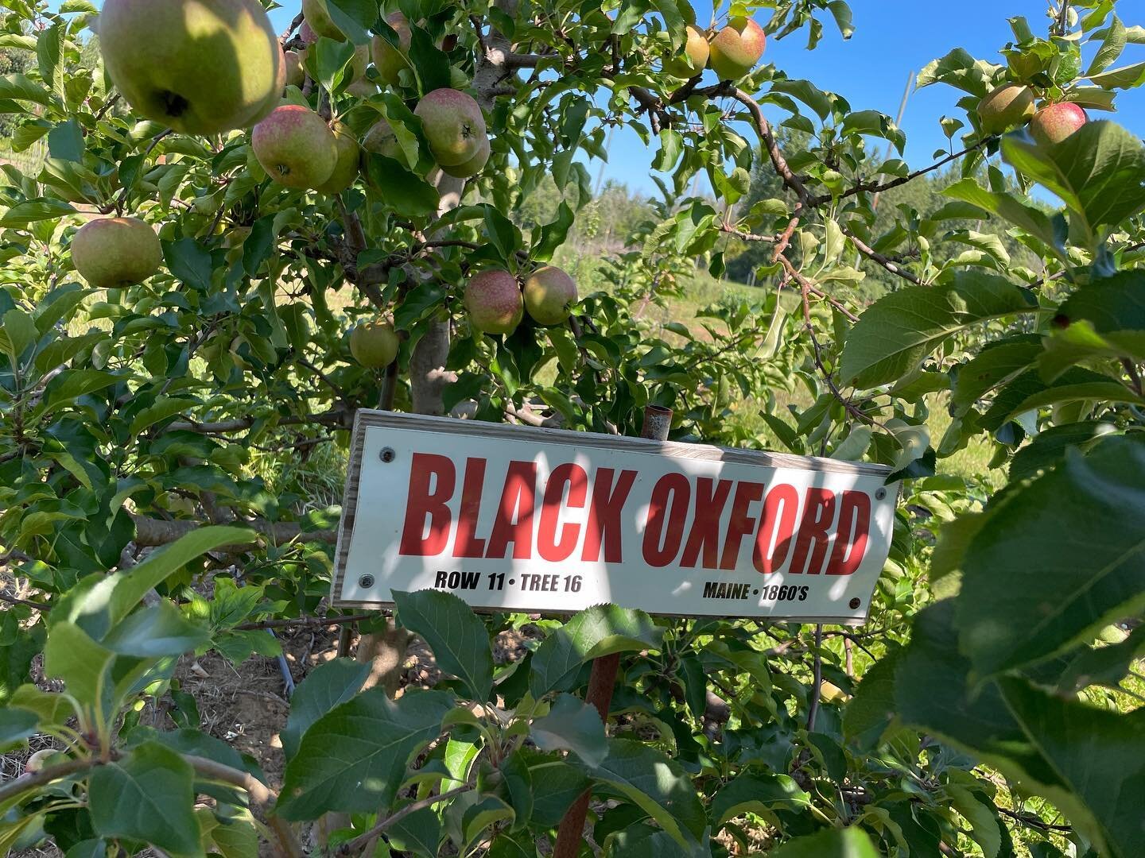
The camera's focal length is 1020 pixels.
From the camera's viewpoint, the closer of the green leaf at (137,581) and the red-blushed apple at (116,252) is the green leaf.
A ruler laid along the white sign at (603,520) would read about 33 cm.
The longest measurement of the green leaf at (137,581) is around 9 cm.
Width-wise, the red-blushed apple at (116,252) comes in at 8 cm.
